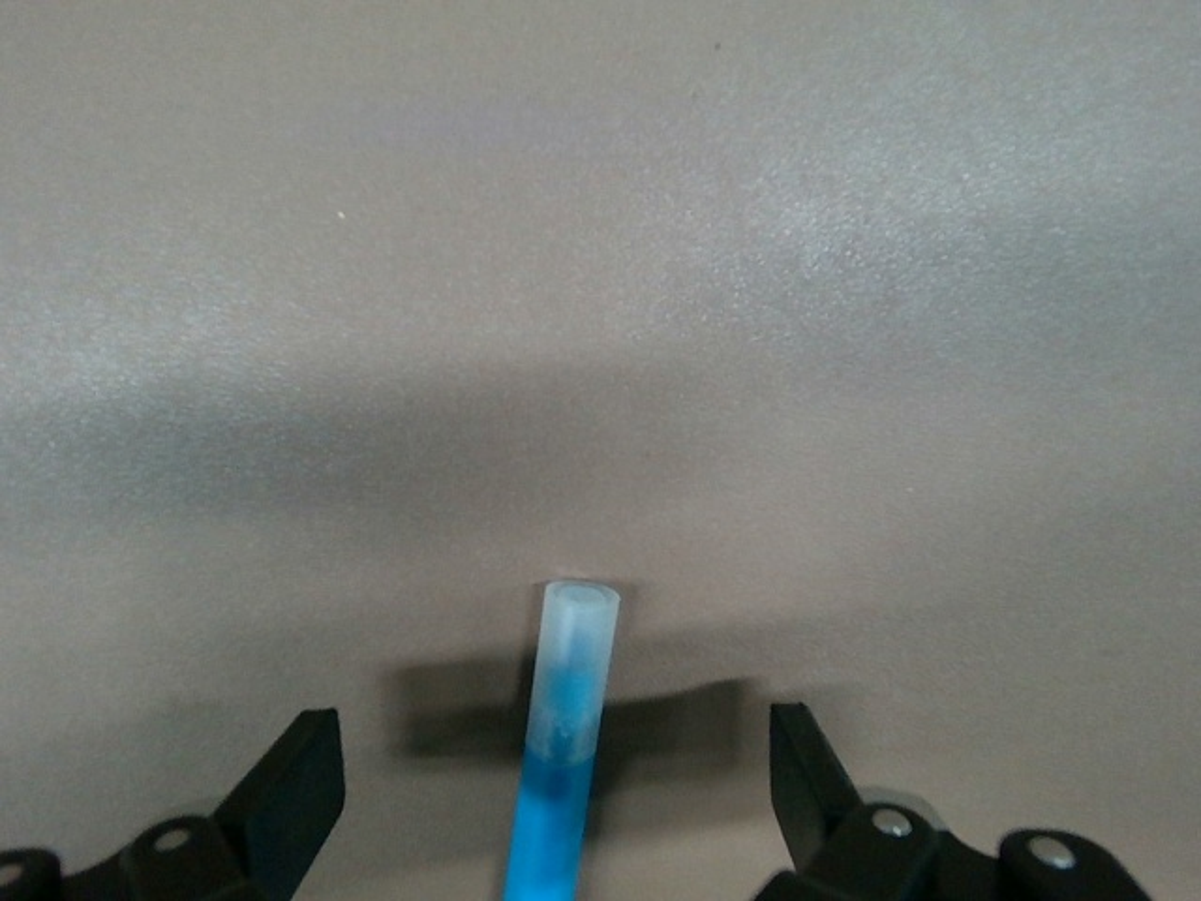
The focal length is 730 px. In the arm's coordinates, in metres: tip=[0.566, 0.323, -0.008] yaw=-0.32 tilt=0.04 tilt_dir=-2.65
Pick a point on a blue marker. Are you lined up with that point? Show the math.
Blue marker: pixel (565, 751)
Spot straight below the gripper: (557, 717)
Offset right in the picture ≈ 0.003 m
Offset up in the picture ≈ 0.000 m
Picture right, in the arm's axes = (cos(yaw), sin(yaw)) = (cos(-0.32), sin(-0.32)) = (0.949, -0.315)
Picture up, in the arm's axes = (-sin(yaw), cos(yaw)) = (0.315, 0.949)
Move = offset right × picture right + offset up × picture up = 0.003 × (0.949, -0.315) + 0.000 × (0.315, 0.949) = (0.003, -0.001) m
Goal = tip + move = (0.566, 0.323) + (0.003, -0.001) = (0.569, 0.322) m
Distance to move = √(0.003² + (-0.001)²) = 0.003 m
Lined up (within 0.02 m)? 0.003 < 0.02, so yes
